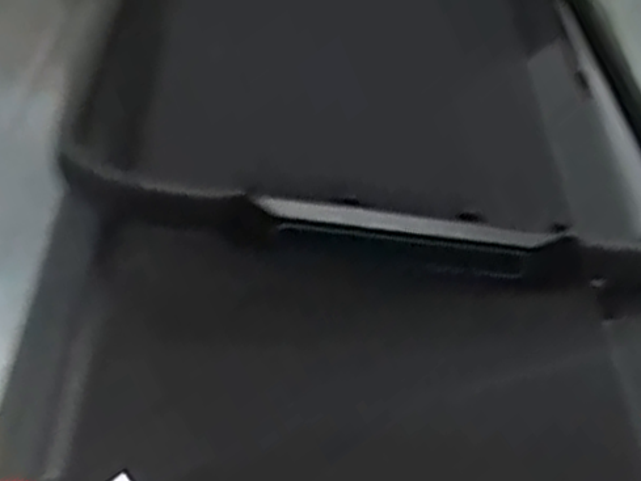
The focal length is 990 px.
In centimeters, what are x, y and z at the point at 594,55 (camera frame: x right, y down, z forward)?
(33.4, -22.4, 119.9)

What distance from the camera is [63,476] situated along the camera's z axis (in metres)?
0.638

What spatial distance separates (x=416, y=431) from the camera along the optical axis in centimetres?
65.1

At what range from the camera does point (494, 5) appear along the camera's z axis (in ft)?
4.006

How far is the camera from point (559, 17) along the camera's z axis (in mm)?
1263

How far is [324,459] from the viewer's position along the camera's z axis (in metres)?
0.680

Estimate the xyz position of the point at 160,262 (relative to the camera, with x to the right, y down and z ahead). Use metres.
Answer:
(-0.114, 0.017, 0.718)

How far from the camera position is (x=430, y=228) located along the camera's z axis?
753 mm

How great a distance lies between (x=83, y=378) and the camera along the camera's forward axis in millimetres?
680

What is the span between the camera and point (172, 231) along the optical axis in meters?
0.733

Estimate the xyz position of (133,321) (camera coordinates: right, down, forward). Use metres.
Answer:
(-0.130, 0.058, 0.695)

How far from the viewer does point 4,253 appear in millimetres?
918
